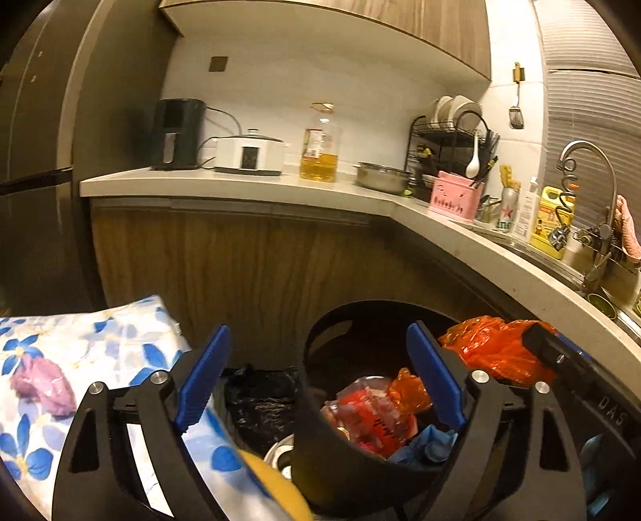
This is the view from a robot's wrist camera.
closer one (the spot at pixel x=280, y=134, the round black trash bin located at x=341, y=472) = the round black trash bin located at x=341, y=472
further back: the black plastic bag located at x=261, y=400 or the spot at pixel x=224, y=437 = the black plastic bag located at x=261, y=400
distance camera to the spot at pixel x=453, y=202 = 65.1 centimetres
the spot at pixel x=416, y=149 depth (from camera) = 117.2 centimetres
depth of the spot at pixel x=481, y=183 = 60.2 centimetres
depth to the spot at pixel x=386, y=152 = 118.4 centimetres
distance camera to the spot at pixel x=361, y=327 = 30.8 centimetres
